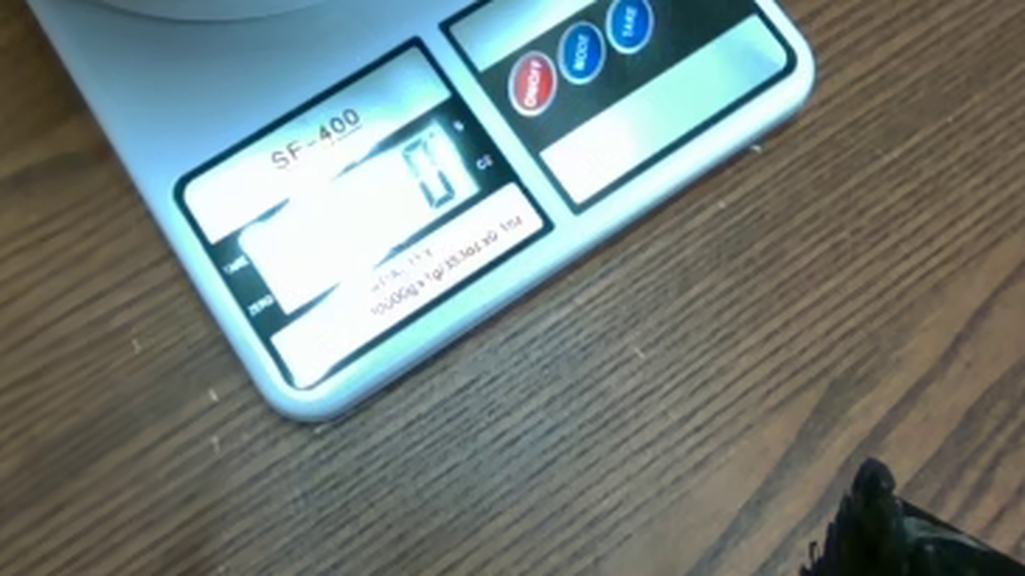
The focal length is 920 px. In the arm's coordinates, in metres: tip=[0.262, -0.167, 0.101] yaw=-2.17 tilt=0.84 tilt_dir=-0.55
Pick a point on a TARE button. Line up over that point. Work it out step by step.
TARE button: pixel (579, 49)
Going straight down, the gripper lands at: (425, 557)
Gap right in the image ≈ 0.038 m
Gap up in the image ≈ 0.112 m
Image right, in the arm's axes = (cos(yaw), sin(yaw)) = (cos(-2.17), sin(-2.17)) = (-0.564, -0.826)
Image up, in the arm's axes = (-sin(yaw), cos(yaw)) = (0.826, -0.564)
Move = gap right * image right + gap up * image up = 0.038 * (-0.564, -0.826) + 0.112 * (0.826, -0.564) = (0.071, -0.095) m
Goal = tip + move = (0.262, -0.167) + (0.071, -0.095) = (0.333, -0.262) m
Distance to move = sqrt(0.071^2 + (-0.095)^2) = 0.119 m
Already lined up (within 0.02 m)? 0.119 >= 0.02, so no
